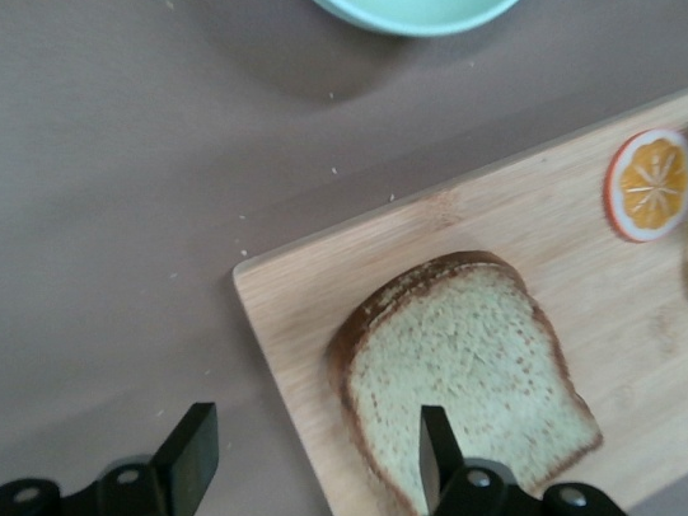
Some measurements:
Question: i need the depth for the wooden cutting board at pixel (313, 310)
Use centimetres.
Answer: 22.3 centimeters.

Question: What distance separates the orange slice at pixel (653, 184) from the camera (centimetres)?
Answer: I'd estimate 25.0 centimeters.

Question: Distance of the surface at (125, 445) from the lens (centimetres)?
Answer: 22.5 centimeters, roughly.

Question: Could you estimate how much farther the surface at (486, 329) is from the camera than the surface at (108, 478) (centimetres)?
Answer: 11.7 centimeters farther.

